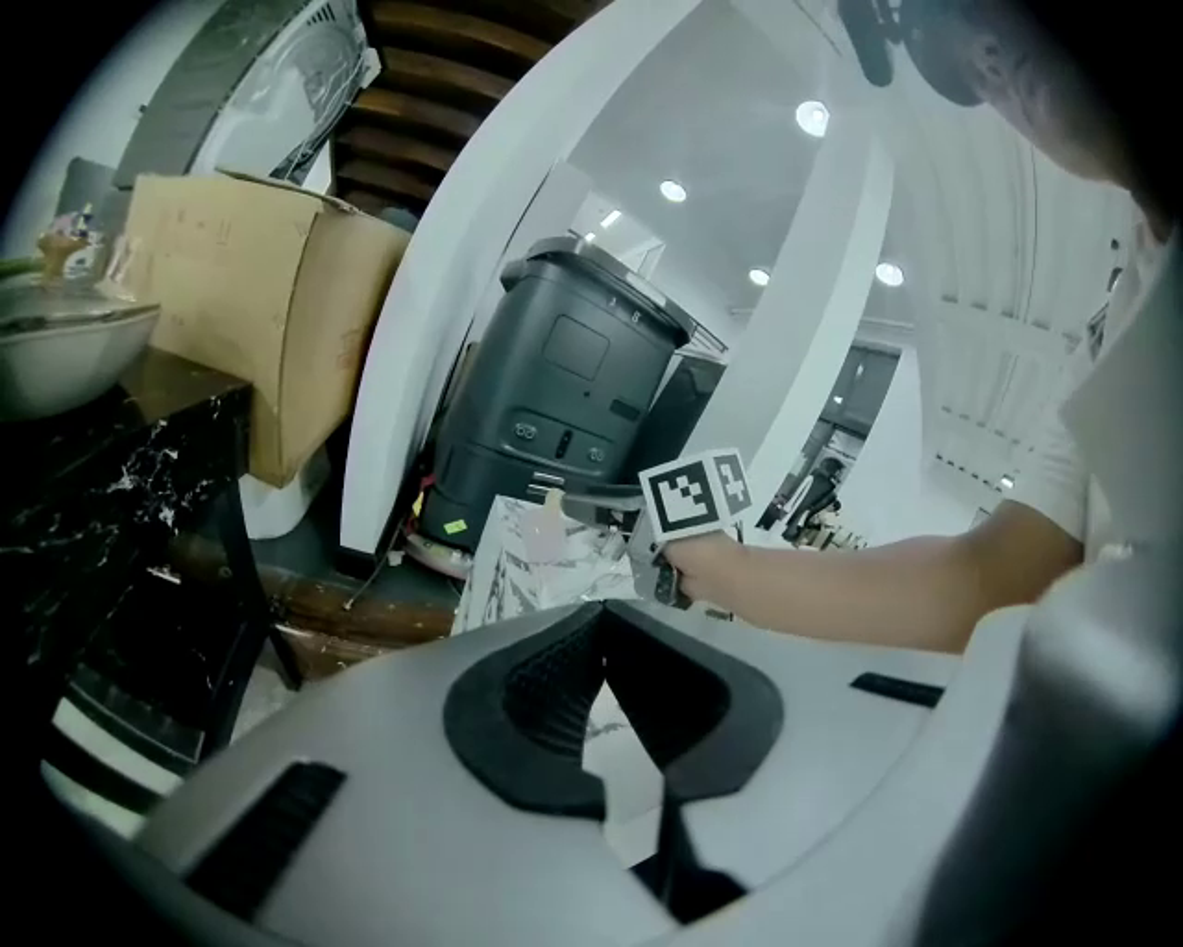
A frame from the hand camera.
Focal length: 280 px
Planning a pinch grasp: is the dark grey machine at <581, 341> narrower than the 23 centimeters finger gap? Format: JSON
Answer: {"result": false}
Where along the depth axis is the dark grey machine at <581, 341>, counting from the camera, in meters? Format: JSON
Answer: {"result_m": 0.680}
